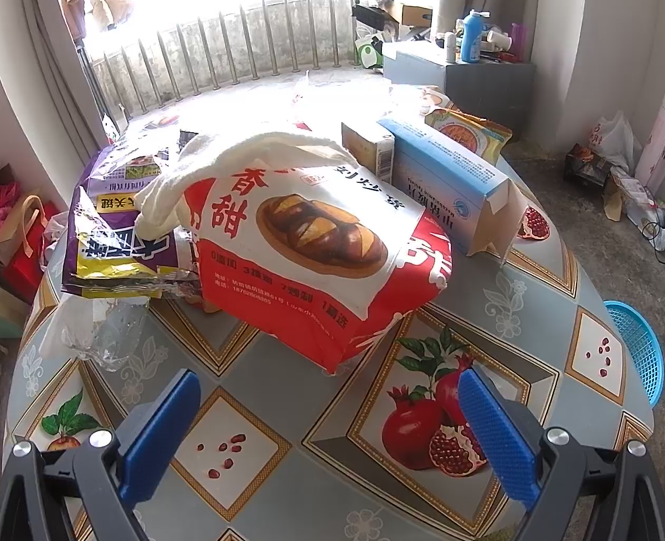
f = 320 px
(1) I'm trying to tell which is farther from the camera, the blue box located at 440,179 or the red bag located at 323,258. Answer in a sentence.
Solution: The blue box is the farther one.
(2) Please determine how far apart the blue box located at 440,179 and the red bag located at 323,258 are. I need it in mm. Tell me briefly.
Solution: Looks like 140 millimeters.
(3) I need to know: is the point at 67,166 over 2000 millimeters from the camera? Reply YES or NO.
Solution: NO
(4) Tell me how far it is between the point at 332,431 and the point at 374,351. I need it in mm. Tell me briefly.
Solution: roughly 68 millimeters
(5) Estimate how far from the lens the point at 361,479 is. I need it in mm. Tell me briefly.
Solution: Estimated at 178 millimeters.
